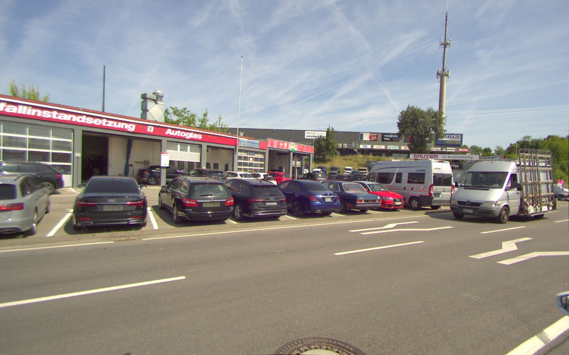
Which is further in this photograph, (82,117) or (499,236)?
(82,117)

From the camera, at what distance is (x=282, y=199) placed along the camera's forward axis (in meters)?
10.8

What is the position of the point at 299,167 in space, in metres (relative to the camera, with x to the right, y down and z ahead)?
(2.06, -1.84, 46.70)

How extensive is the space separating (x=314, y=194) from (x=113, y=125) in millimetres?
15511

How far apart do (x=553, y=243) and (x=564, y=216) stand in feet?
27.8

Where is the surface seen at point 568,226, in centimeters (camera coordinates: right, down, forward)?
(989, 158, 1023)

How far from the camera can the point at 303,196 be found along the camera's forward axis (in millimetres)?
11737

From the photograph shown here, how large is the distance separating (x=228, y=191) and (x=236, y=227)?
4.50 ft

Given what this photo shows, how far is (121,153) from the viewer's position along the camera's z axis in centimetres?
2571

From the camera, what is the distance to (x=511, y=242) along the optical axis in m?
7.33

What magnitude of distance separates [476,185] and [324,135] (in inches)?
2437

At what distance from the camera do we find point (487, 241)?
7.50 m

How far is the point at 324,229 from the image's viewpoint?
8658 millimetres

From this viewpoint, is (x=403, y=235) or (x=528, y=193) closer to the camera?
(x=403, y=235)

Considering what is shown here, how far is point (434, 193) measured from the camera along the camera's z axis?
610 inches

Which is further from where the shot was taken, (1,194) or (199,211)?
(199,211)

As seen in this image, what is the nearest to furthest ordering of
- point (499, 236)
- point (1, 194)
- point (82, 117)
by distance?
point (1, 194), point (499, 236), point (82, 117)

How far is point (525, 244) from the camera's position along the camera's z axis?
7193 mm

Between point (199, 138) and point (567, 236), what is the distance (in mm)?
23350

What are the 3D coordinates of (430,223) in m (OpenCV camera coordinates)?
(5.13, 1.51, 10.41)

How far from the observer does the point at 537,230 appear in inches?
370

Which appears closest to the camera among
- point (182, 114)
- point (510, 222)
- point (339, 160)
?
point (510, 222)

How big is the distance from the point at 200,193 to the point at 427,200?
12.0 metres
